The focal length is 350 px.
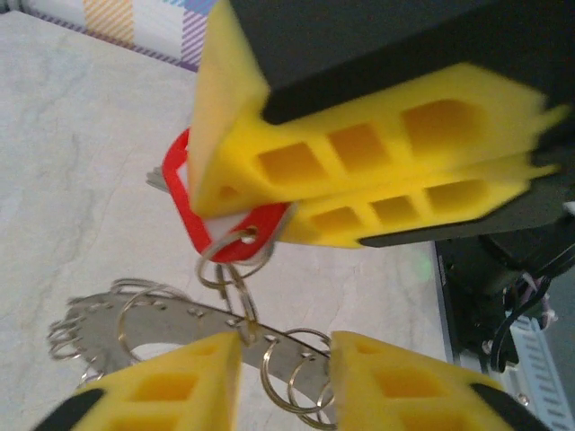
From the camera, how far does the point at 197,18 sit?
1.905 ft

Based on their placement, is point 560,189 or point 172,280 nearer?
point 560,189

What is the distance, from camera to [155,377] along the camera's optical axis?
0.071 meters

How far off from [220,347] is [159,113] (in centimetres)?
47.4

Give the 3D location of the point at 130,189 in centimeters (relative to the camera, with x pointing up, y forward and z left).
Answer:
(3.0, 38.7, 16.7)

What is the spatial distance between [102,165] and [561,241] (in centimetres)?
46.0

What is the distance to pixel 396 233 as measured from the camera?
76 mm

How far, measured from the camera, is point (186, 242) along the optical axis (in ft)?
1.177

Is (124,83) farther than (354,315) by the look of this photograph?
Yes

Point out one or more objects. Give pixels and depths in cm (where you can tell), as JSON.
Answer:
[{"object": "red tag", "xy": [179, 192], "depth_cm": 8.0}, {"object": "keyring", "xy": [121, 325]}]

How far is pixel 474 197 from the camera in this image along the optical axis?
64mm

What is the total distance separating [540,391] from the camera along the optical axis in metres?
0.347

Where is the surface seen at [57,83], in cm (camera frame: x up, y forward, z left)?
(18.3, 47.9, 30.8)

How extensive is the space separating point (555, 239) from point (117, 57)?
0.625 meters

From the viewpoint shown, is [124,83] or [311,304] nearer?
[311,304]

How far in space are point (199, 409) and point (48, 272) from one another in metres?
0.307

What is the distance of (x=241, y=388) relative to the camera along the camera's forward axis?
0.279 meters

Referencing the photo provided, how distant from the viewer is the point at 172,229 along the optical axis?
36.5cm
